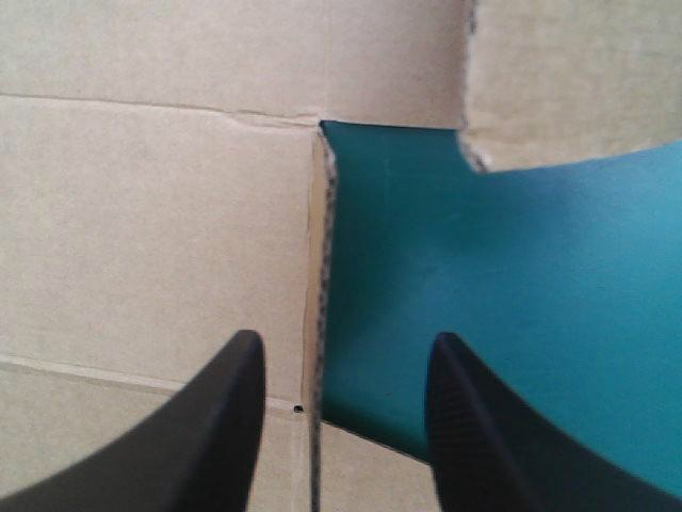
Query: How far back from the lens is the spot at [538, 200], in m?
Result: About 0.158m
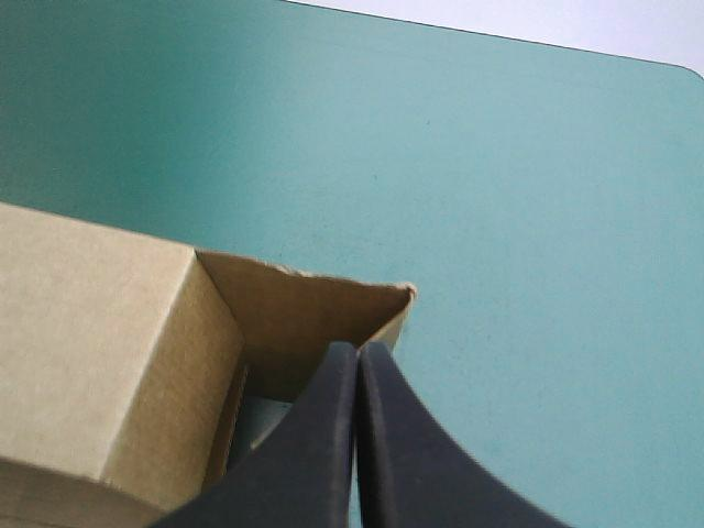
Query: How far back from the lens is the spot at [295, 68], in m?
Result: About 0.555m
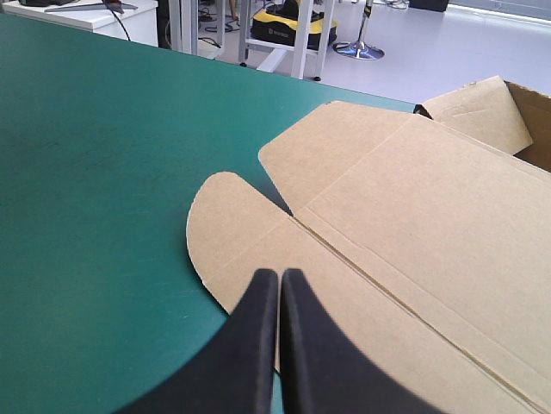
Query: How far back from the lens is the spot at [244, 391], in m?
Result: About 0.064m
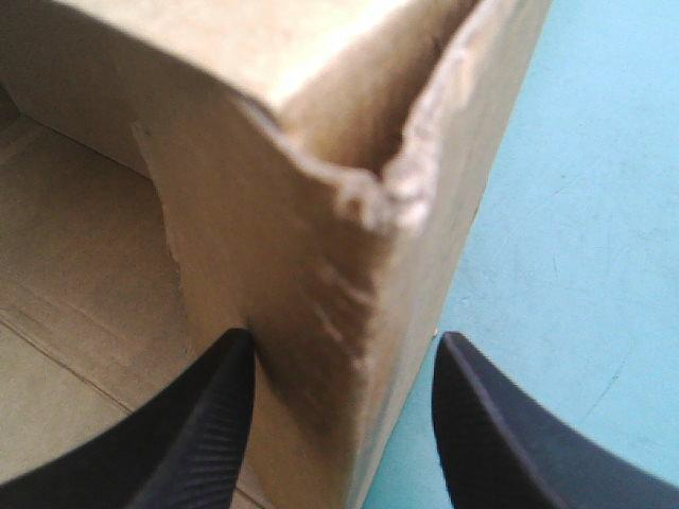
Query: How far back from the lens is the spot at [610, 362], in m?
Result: About 0.225m
